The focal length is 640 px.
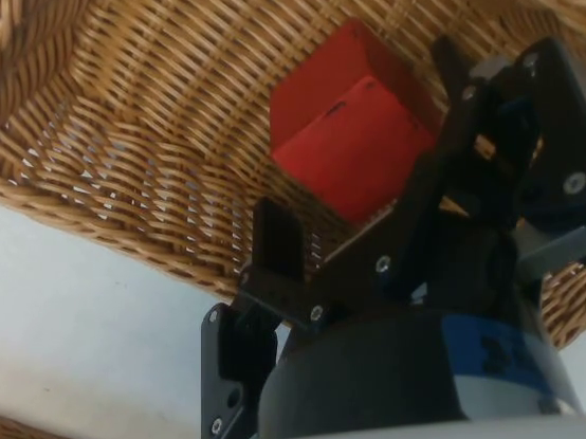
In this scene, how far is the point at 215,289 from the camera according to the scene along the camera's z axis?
0.29m

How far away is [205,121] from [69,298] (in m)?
0.16

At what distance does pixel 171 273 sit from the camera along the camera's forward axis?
28.1 cm

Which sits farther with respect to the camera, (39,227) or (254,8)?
(39,227)

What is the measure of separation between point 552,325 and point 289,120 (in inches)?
7.11

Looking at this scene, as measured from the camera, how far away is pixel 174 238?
280 mm

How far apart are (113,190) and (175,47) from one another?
6.6cm

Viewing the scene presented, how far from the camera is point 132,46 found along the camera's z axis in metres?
0.27

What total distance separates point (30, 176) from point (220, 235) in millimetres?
85

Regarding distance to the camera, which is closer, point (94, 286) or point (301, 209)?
point (301, 209)

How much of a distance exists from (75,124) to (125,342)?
0.19m

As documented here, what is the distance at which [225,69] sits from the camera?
0.907 feet

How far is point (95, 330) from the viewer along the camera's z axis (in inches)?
16.07

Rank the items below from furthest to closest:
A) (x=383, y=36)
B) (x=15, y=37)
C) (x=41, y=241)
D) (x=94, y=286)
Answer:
(x=94, y=286) → (x=41, y=241) → (x=383, y=36) → (x=15, y=37)

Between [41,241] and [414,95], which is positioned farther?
[41,241]

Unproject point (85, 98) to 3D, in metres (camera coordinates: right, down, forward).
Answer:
(-0.090, -0.052, 0.279)

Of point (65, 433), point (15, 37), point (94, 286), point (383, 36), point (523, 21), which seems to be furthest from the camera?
point (65, 433)

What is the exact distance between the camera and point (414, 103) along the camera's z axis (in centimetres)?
24.3

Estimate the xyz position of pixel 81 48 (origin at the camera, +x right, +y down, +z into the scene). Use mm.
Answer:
(-87, -71, 267)

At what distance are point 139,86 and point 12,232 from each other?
0.419ft

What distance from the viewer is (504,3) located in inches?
9.42

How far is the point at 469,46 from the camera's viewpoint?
273 millimetres

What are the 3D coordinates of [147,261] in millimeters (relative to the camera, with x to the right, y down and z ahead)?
(-62, 18, 275)
